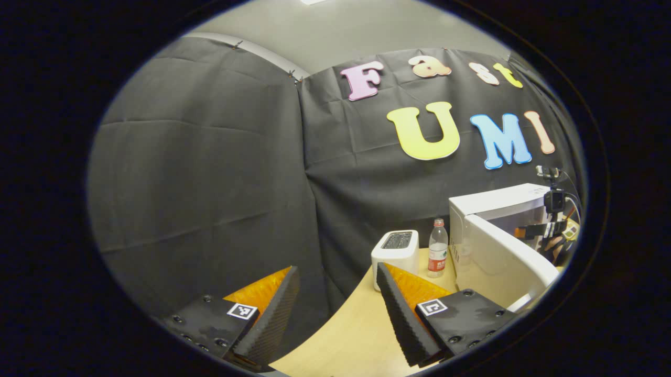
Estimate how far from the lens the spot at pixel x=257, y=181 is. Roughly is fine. Approximately 61 centimetres.
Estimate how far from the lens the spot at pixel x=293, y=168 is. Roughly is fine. Approximately 80 centimetres.
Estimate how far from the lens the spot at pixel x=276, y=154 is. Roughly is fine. Approximately 72 centimetres.
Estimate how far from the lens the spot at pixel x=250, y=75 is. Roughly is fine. Approximately 62 centimetres.
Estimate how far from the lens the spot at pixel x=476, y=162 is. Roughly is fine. Approximately 57 centimetres.
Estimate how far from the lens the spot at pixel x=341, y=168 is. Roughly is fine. Approximately 84 centimetres.
